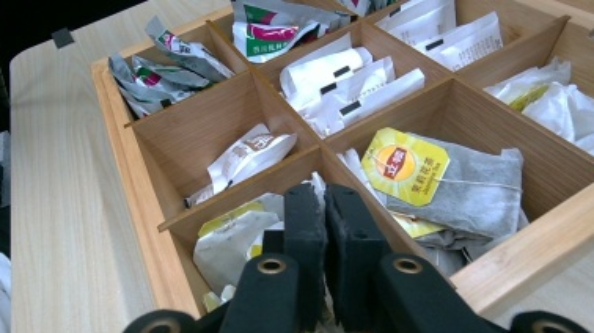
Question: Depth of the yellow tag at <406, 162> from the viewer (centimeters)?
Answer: 14.1 cm

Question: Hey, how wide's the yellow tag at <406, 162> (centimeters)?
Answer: 3.0 cm

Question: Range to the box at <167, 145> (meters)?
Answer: 0.185 m

